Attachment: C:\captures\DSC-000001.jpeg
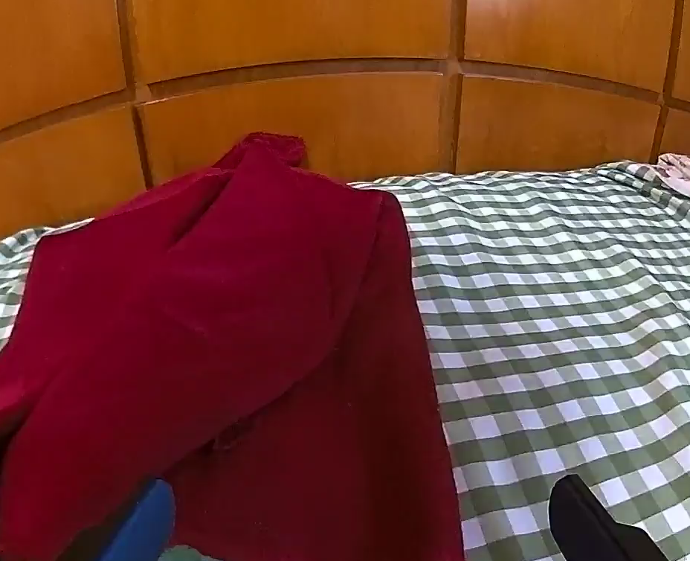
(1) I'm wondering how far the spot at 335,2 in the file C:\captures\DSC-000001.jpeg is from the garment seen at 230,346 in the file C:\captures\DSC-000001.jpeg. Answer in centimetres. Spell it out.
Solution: forty-five centimetres
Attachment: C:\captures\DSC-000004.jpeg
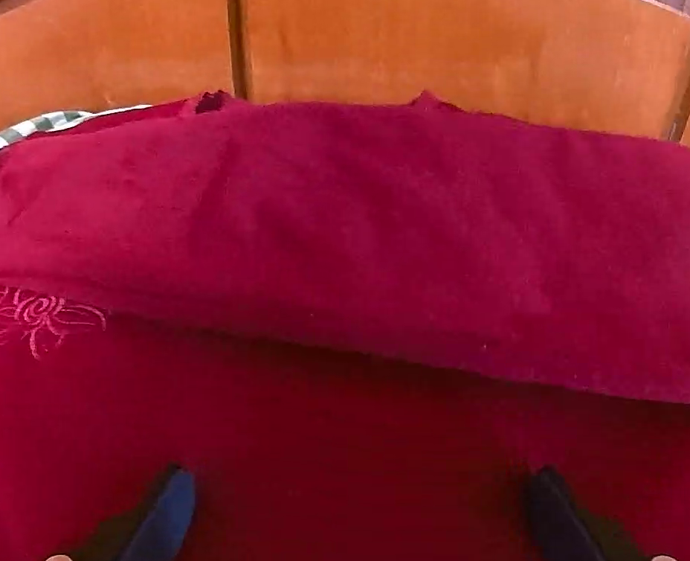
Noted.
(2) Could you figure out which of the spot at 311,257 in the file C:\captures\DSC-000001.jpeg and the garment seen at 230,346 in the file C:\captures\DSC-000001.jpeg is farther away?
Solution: the spot at 311,257 in the file C:\captures\DSC-000001.jpeg
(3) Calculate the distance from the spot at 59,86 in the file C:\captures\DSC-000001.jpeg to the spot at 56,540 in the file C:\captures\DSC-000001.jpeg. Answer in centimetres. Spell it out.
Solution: fifty-four centimetres
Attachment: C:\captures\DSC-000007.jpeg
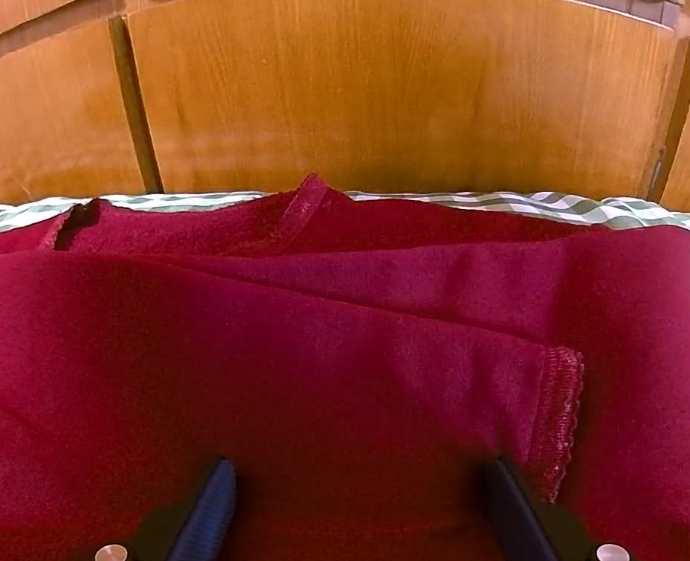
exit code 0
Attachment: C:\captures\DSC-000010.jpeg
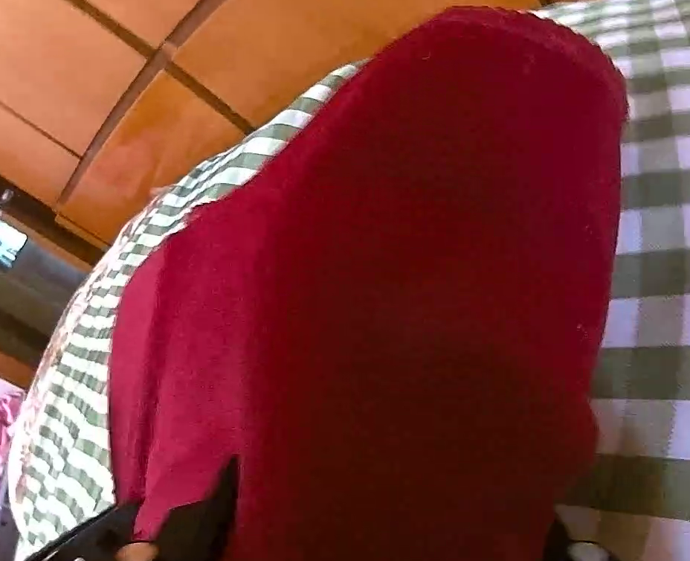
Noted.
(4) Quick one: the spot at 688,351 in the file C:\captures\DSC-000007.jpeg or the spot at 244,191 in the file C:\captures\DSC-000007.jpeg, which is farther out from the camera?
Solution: the spot at 244,191 in the file C:\captures\DSC-000007.jpeg
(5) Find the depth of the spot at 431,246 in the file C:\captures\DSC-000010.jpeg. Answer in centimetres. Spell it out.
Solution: nine centimetres
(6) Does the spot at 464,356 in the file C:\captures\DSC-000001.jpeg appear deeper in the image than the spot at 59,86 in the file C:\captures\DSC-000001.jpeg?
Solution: no
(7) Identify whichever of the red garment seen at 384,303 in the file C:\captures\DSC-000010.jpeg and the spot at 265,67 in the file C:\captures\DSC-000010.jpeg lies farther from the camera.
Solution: the spot at 265,67 in the file C:\captures\DSC-000010.jpeg
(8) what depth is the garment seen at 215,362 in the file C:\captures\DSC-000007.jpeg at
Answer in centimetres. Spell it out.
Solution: thirteen centimetres
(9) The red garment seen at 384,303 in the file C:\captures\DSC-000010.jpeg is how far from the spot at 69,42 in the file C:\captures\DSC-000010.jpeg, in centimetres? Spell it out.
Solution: sixty-five centimetres
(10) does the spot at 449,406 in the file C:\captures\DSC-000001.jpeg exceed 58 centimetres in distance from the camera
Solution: no
